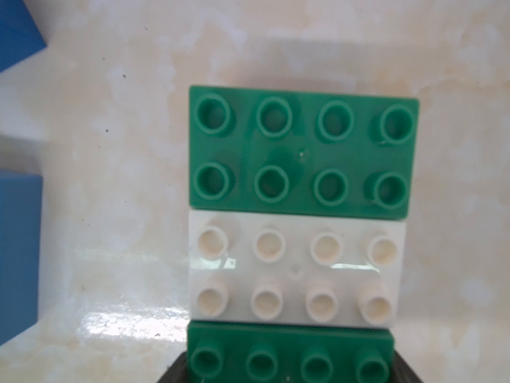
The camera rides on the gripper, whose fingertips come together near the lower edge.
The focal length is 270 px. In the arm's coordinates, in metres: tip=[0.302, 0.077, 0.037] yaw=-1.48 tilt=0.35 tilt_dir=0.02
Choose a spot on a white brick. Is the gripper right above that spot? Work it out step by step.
White brick: pixel (297, 267)
Where the gripper would land: (288, 371)
Error right in the image ≈ 0.001 m
Error up in the image ≈ 0.038 m
Image right, in the arm's axes = (cos(yaw), sin(yaw)) = (cos(-1.48), sin(-1.48)) = (0.091, -0.996)
Image up, in the arm's axes = (-sin(yaw), cos(yaw)) = (0.996, 0.091)
Move = error right · image right + error up · image up = 0.001 · (0.091, -0.996) + 0.038 · (0.996, 0.091) = (0.038, 0.002) m
Target = tip + move = (0.302, 0.077) + (0.038, 0.002) = (0.340, 0.079) m
Length of the move = √(0.038² + 0.002²) = 0.038 m
Lined up (within 0.02 m)? 0.038 ≥ 0.02, so no
